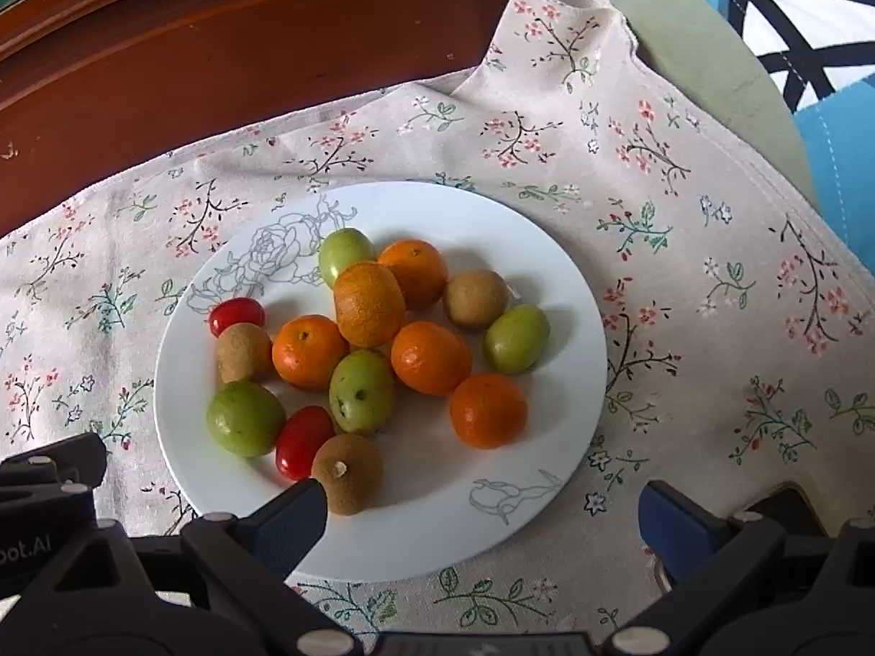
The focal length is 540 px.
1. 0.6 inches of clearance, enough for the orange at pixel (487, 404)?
no
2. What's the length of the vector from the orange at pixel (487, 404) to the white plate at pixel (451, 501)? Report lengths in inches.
1.5 inches
